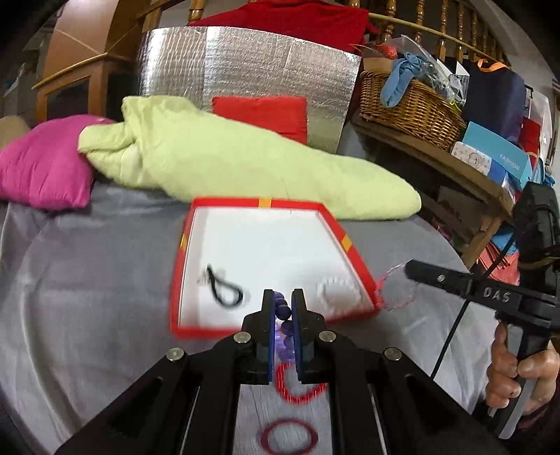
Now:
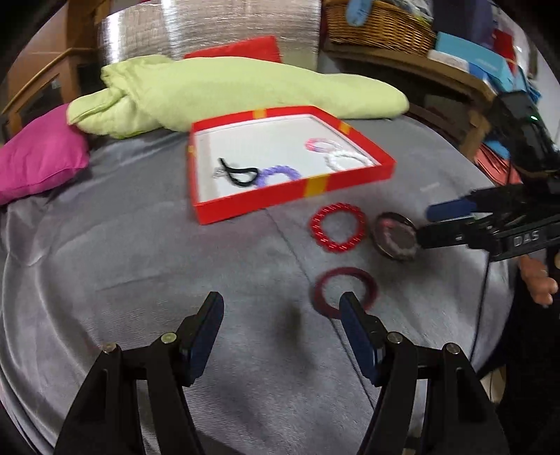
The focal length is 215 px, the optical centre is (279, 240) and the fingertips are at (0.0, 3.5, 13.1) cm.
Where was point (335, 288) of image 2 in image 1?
[281, 435]
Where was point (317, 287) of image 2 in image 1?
[265, 433]
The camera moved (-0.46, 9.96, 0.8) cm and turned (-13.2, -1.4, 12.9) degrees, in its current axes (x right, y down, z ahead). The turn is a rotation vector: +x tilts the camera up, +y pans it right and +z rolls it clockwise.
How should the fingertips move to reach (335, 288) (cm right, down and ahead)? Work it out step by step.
In image 1: (281, 435)
Lens distortion: too large to triangulate
Depth ≈ 17.2 cm
Right of the camera ≈ 4.6 cm
Down from the camera ≈ 4.0 cm
From the fingertips = (right, down, depth) - fingertips = (4.6, 4.0, 17.2) - (0.0, 3.5, 13.1) = (4.6, 0.5, 4.1) cm
Between the fingers? no
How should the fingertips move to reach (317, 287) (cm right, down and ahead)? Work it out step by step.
In image 1: (265, 433)
Lens distortion: too large to triangulate
Depth ≈ 17.2 cm
Right of the camera = (x - centre x) · depth / focal length = (317 - 279) · 17.2 / 215 = 3.0 cm
Down from the camera = (y - centre y) · depth / focal length = (287 - 240) · 17.2 / 215 = 3.8 cm
From the fingertips = (right, down, depth) - fingertips = (3.0, 3.8, 17.2) - (0.0, 3.5, 13.1) = (3.0, 0.3, 4.1) cm
Between the fingers? no
